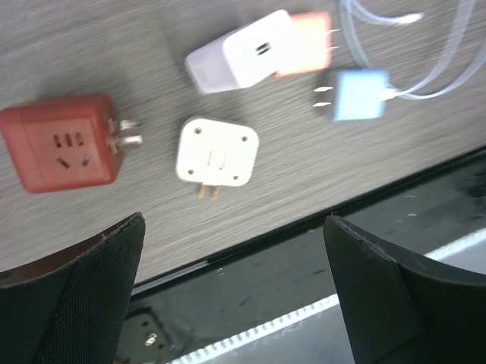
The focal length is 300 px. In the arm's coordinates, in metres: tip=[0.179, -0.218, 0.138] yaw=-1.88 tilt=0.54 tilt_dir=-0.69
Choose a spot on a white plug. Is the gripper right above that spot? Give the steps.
White plug: at (216, 155)
Going straight down, the gripper lands at: (208, 155)
Gap right in the image ~ 0.007 m
Gap up in the image ~ 0.001 m
Image right, in the arm's axes = (cos(yaw), sin(yaw)) = (cos(-1.88), sin(-1.88)) = (-0.304, -0.953)
Image up, in the arm's axes = (-sin(yaw), cos(yaw)) = (0.953, -0.304)
Move = gap right * image right + gap up * image up = 0.007 * (-0.304, -0.953) + 0.001 * (0.953, -0.304) = (-0.001, -0.007) m
Target = tip + move = (0.179, -0.218) + (-0.001, -0.007) = (0.178, -0.225) m
Distance to move = sqrt((-0.001)**2 + (-0.007)**2) = 0.007 m
Lined up (within 0.02 m)? 0.007 < 0.02, so yes
